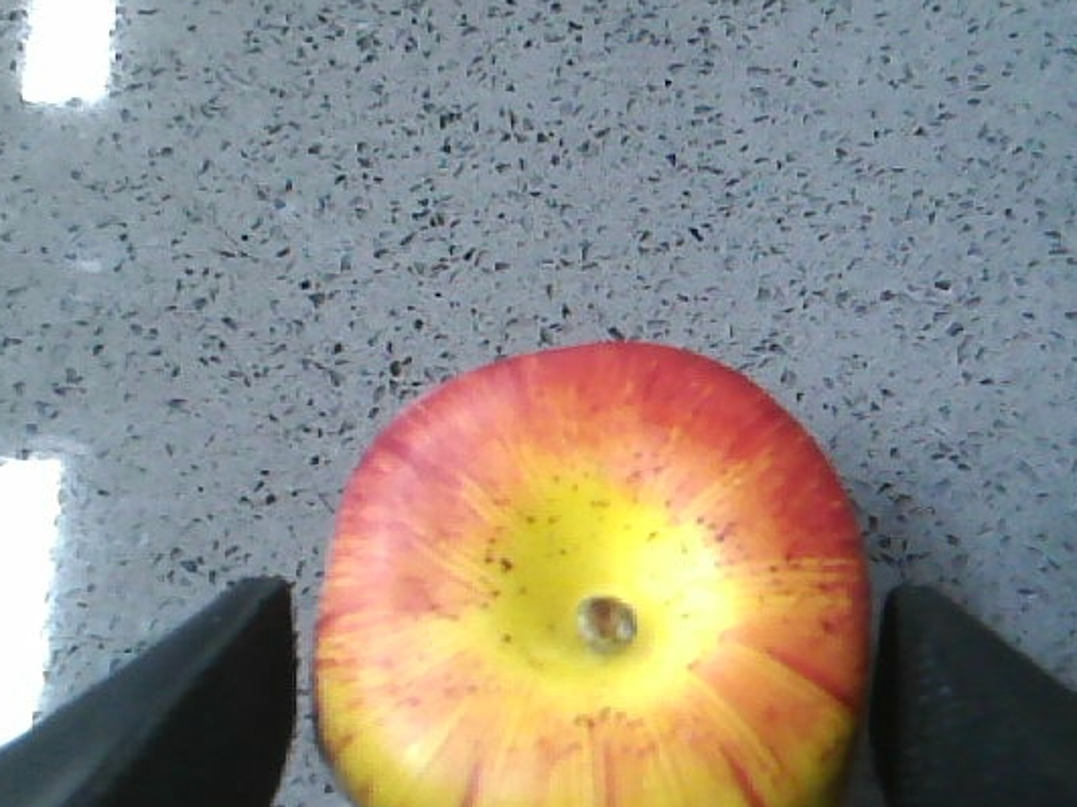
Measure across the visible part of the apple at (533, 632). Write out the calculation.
Real size: about 5.8 cm
Opposite edges: (317, 632), (867, 632)
Size in the image = 867 - 317 = 550 px
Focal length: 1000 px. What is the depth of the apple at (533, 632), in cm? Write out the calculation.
Distance from the camera = focal length * real size / size in the image = 1000 * 5.8 / 550 = 10.5 cm
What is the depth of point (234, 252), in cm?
18.9
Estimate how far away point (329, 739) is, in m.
0.104
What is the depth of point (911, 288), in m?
0.189
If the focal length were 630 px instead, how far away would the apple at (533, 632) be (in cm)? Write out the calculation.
Distance from the camera = focal length * real size / size in the image = 630 * 5.8 / 550 = 6.6 cm
